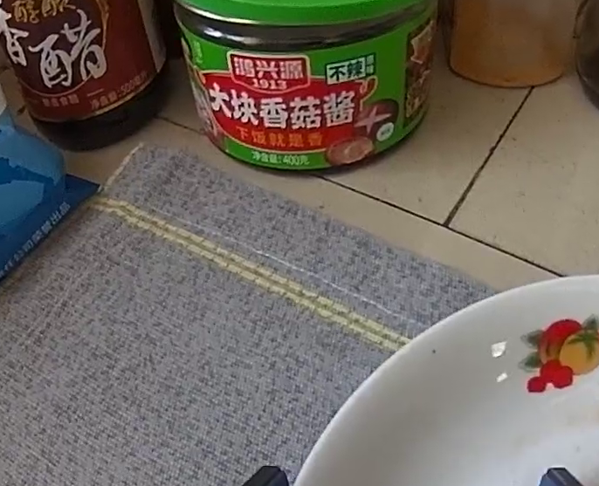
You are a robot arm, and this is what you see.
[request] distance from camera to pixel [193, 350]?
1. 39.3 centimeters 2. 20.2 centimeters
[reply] 2
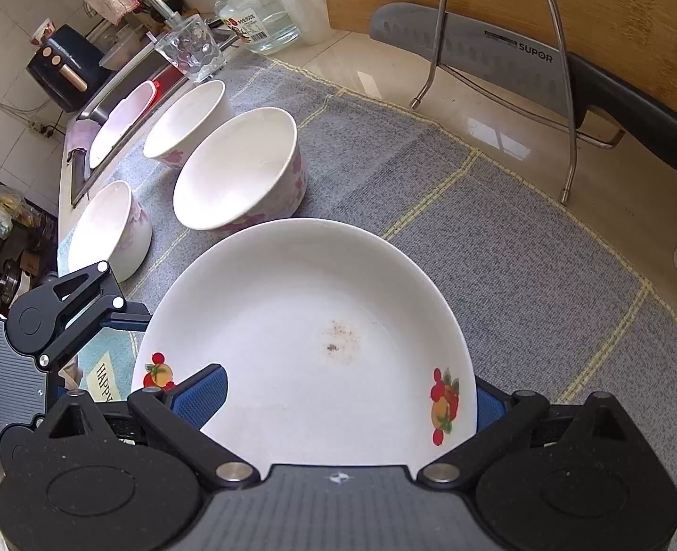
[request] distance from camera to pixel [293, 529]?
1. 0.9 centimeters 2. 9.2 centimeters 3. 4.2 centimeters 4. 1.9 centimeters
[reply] 3
